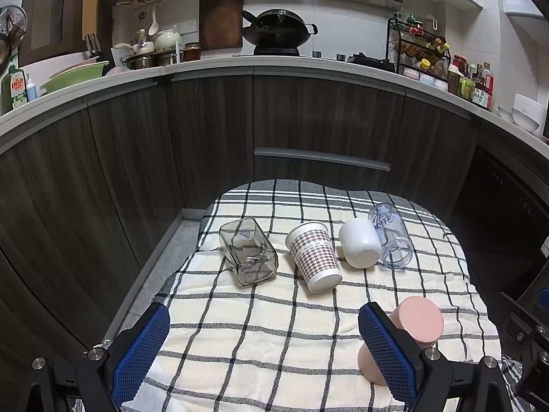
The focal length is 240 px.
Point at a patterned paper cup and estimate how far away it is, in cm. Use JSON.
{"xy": [308, 241], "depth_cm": 34.4}
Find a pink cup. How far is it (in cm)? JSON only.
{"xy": [418, 315], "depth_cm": 19.1}
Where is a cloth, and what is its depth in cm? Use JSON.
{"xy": [254, 385], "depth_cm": 23.7}
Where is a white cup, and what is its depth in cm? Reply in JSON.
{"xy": [360, 241], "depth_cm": 35.3}
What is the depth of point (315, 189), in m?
0.577
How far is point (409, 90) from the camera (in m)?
0.653
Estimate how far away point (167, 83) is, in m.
0.772
